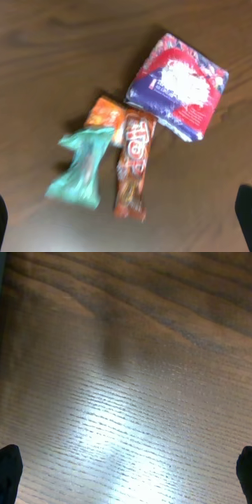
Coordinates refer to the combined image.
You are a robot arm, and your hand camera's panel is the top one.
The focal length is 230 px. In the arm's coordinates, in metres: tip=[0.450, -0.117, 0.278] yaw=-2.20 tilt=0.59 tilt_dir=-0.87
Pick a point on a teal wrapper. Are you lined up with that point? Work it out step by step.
Teal wrapper: pixel (79, 171)
Spot straight below the gripper: (90, 172)
Gap right in the picture ≈ -0.016 m
Gap up in the picture ≈ 0.000 m
Picture right, in the arm's axes = (cos(yaw), sin(yaw)) = (cos(-2.20), sin(-2.20)) = (-0.589, -0.808)
Picture up, in the arm's axes = (-sin(yaw), cos(yaw)) = (0.808, -0.589)
Move = gap right * picture right + gap up * picture up = -0.016 * (-0.589, -0.808) + 0.000 * (0.808, -0.589) = (0.009, 0.013) m
New position = tip + move = (0.450, -0.117) + (0.009, 0.013) = (0.459, -0.104) m
Length of the move = sqrt(0.009^2 + 0.013^2) = 0.016 m
Lined up (within 0.02 m)? 0.016 < 0.02, so yes
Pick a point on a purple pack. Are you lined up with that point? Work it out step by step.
Purple pack: pixel (177, 88)
Spot straight below the gripper: (90, 172)
Gap right in the picture ≈ 0.128 m
Gap up in the picture ≈ 0.124 m
Picture right, in the arm's axes = (cos(yaw), sin(yaw)) = (cos(-2.20), sin(-2.20)) = (-0.589, -0.808)
Picture up, in the arm's axes = (-sin(yaw), cos(yaw)) = (0.808, -0.589)
Move = gap right * picture right + gap up * picture up = 0.128 * (-0.589, -0.808) + 0.124 * (0.808, -0.589) = (0.025, -0.176) m
New position = tip + move = (0.450, -0.117) + (0.025, -0.176) = (0.475, -0.293) m
Length of the move = sqrt(0.025^2 + (-0.176)^2) = 0.178 m
Lined up (within 0.02 m)? 0.178 >= 0.02, so no
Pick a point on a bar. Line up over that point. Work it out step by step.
Bar: pixel (131, 168)
Spot straight below the gripper: (90, 172)
Gap right in the picture ≈ 0.065 m
Gap up in the picture ≈ 0.004 m
Picture right, in the arm's axes = (cos(yaw), sin(yaw)) = (cos(-2.20), sin(-2.20)) = (-0.589, -0.808)
Picture up, in the arm's axes = (-sin(yaw), cos(yaw)) = (0.808, -0.589)
Move = gap right * picture right + gap up * picture up = 0.065 * (-0.589, -0.808) + 0.004 * (0.808, -0.589) = (-0.035, -0.055) m
New position = tip + move = (0.450, -0.117) + (-0.035, -0.055) = (0.415, -0.172) m
Length of the move = sqrt((-0.035)^2 + (-0.055)^2) = 0.065 m
Lined up already (within 0.02 m)? 0.065 >= 0.02, so no
